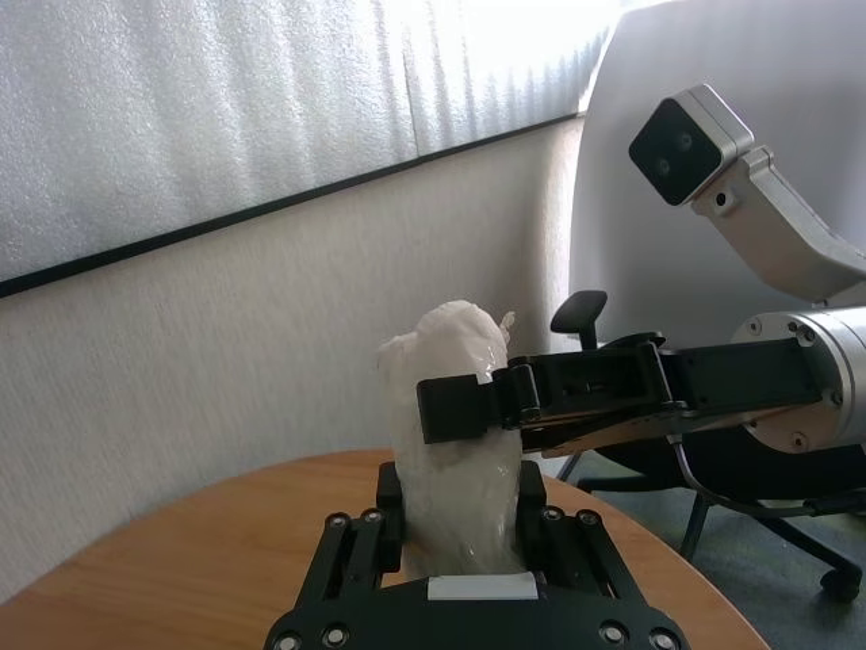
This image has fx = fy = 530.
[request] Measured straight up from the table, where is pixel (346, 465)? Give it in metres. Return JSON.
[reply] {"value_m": 0.000}
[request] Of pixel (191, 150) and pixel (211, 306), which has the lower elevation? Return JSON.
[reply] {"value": "pixel (211, 306)"}
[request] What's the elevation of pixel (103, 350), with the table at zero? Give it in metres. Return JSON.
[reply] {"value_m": 0.161}
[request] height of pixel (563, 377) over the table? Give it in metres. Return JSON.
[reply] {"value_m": 0.244}
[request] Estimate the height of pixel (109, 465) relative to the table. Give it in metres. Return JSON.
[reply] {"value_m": 0.058}
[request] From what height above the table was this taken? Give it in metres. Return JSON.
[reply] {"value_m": 0.314}
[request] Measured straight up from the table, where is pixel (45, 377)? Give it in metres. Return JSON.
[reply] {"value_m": 0.159}
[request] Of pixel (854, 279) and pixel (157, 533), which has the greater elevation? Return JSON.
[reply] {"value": "pixel (854, 279)"}
